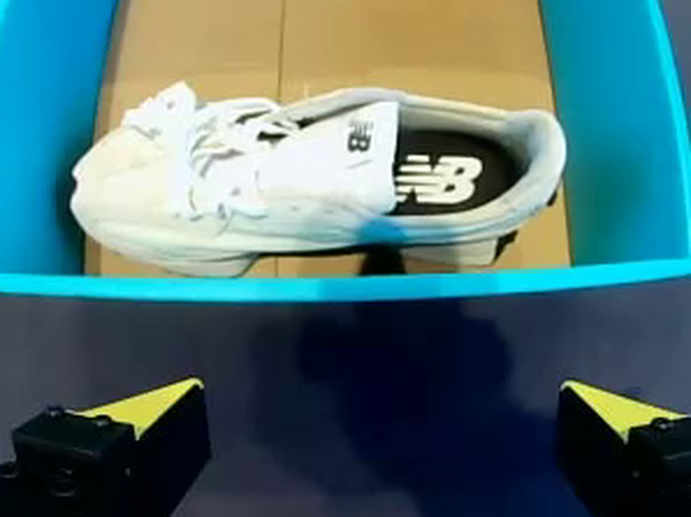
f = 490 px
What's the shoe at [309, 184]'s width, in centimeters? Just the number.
7.8
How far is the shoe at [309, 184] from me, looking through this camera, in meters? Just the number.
0.217
